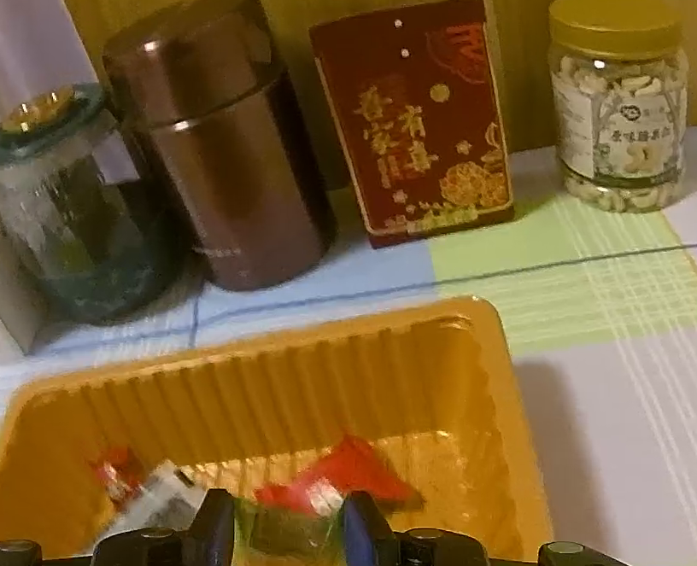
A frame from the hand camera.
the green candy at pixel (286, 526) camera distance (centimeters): 28.2
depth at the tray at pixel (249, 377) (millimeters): 314
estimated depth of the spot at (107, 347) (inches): 17.4
